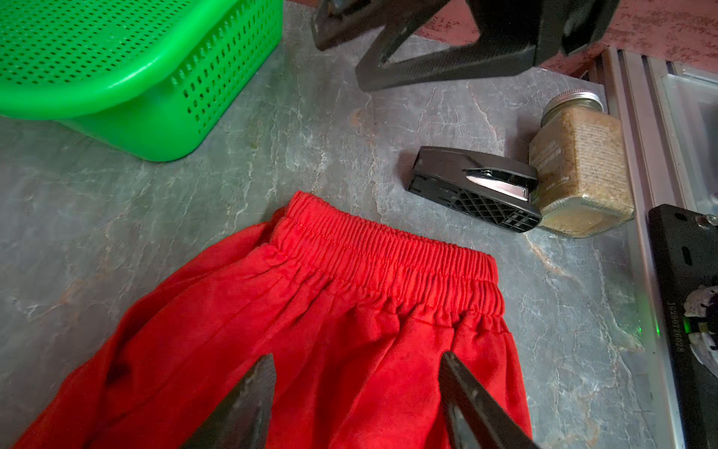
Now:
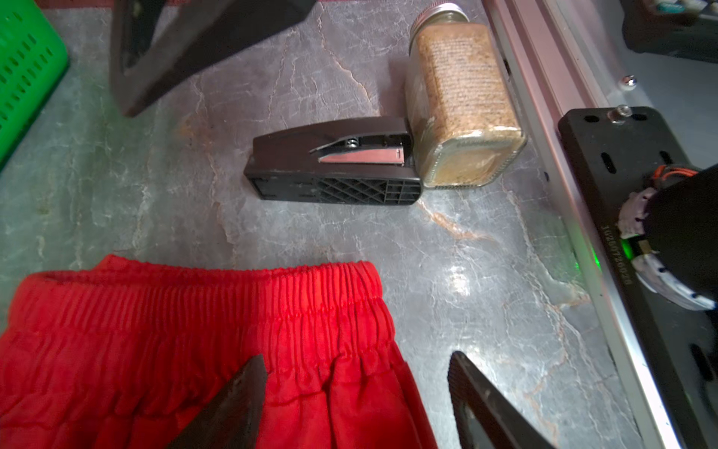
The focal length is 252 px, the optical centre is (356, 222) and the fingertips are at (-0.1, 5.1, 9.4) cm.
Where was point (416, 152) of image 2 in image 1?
[536, 196]
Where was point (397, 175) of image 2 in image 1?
[525, 208]
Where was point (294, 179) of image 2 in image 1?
[447, 185]
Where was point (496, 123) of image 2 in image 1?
[616, 197]
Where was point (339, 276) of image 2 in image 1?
[477, 259]
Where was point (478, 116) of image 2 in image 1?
[603, 188]
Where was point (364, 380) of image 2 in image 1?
[481, 332]
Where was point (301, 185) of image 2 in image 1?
[447, 191]
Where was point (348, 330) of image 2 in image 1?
[478, 296]
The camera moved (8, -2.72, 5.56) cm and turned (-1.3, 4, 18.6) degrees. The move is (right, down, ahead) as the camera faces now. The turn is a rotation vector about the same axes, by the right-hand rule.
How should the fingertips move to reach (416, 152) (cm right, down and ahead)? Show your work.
Same point in image 1: (536, 196)
Lens distortion: small
Corrected for the turn = (536, 196) rotated by (1.3, -4, -18.6) degrees = (494, 140)
Shift in x = 494 − 416 = 78 px
Pixels from centre = 494 − 356 = 138 px
Depth = (focal length × move right − pixels from centre × move ahead) ÷ shift = (252 × 8 − 138 × 5.56) ÷ 78 = (2016 − 767.28) ÷ 78 = 1248.72 ÷ 78 = 16.0 cm
Right of the camera ≈ 3.8 cm
Down from the camera ≈ -4.1 cm
Offset = (right, down, depth) − fingertips = (3.8, -4.1, 16.0) − (-0.1, 5.1, 9.4) = (3.9, -9.2, 6.6) cm
If I closed now, would that point be between the fingertips? no
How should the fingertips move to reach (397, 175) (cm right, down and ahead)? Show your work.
Same point in image 1: (525, 208)
Lens distortion: small
Corrected for the turn = (525, 208) rotated by (1.3, -4, -18.6) degrees = (488, 155)
Shift in x = 488 − 397 = 91 px
Pixels from centre = 488 − 356 = 132 px
Depth = (focal length × move right − pixels from centre × move ahead) ÷ shift = (252 × 8 − 132 × 5.56) ÷ 91 = (2016 − 733.92) ÷ 91 = 1282.08 ÷ 91 = 14.1 cm
Right of the camera = (x − centre x) × depth ÷ focal length = (397 − 356) × 14.1 ÷ 252 = 2.3 cm
Down from the camera = (y − centre y) × depth ÷ focal length = (175 − 222) × 14.1 ÷ 252 = -2.6 cm
Offset = (right, down, depth) − fingertips = (2.3, -2.6, 14.1) − (-0.1, 5.1, 9.4) = (2.4, -7.7, 4.7) cm
If I closed now, would that point be between the fingertips? no
